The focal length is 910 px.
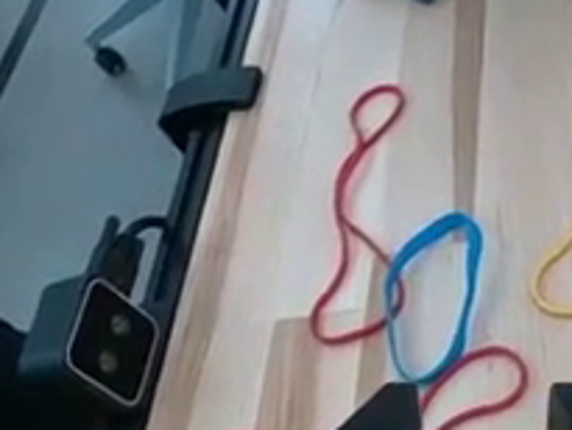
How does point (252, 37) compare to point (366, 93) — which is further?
point (252, 37)

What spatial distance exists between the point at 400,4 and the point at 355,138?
94mm

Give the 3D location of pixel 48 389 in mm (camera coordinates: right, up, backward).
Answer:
(-92, -69, -365)

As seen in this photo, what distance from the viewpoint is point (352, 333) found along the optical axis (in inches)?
14.32

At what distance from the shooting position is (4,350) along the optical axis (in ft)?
2.654

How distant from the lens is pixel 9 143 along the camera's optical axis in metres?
2.361

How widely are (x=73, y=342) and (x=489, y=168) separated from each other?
7.26 inches

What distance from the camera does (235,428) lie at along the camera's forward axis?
14.45 inches

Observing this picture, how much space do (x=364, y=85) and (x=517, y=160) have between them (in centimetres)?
10.6

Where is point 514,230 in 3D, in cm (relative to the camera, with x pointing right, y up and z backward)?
(9.2, -0.6, -35.7)

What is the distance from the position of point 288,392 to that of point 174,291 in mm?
93

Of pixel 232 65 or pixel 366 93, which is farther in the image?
pixel 232 65

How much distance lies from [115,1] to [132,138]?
586mm

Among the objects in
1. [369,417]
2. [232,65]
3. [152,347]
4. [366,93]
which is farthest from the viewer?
[232,65]

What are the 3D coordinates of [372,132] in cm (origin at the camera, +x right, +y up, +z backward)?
(4.2, 3.9, -43.2)

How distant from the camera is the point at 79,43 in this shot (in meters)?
2.484

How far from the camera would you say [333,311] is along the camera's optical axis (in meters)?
0.378

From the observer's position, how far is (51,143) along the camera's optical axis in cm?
226.3

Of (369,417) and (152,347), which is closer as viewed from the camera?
(369,417)

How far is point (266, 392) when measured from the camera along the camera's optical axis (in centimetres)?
37.0

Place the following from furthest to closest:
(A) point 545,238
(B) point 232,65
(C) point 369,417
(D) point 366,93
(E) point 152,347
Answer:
(B) point 232,65, (D) point 366,93, (E) point 152,347, (A) point 545,238, (C) point 369,417

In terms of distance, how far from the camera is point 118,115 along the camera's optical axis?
2186 millimetres

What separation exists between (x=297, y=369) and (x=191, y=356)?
0.184 ft
